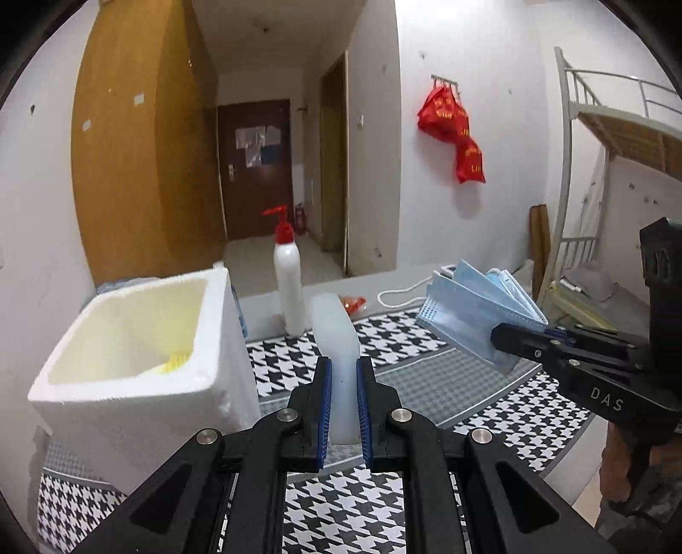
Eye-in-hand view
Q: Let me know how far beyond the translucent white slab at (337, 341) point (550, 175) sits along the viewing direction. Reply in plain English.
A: Depth difference is 146.6 centimeters.
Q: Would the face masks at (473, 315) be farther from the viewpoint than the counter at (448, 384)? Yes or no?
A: no
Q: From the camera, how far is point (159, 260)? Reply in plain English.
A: The depth is 115.6 centimeters.
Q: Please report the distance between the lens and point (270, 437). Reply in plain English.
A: Around 6.8 centimeters.
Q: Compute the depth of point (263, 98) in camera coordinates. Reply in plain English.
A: 279.1 centimeters from the camera.
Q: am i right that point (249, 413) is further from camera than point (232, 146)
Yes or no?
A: no
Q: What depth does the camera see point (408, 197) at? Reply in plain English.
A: Roughly 135.5 centimeters from the viewpoint.
